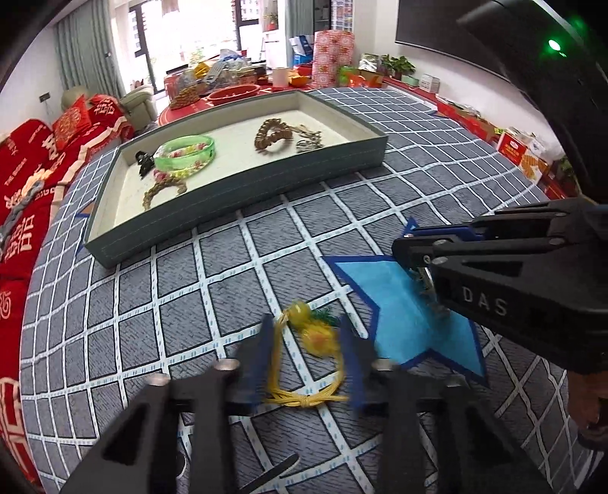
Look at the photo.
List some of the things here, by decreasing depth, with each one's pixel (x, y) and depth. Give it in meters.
- white cup: [280, 75]; 0.793 m
- red tray: [231, 94]; 0.668 m
- brown hair scrunchie: [262, 140]; 0.225 m
- black hair clip: [146, 162]; 0.220 m
- brown hair scrunchie: [168, 181]; 0.202 m
- green bracelet: [181, 157]; 0.197 m
- shallow rectangular tray: [118, 227]; 0.131 m
- yellow hair tie: [319, 338]; 0.118 m

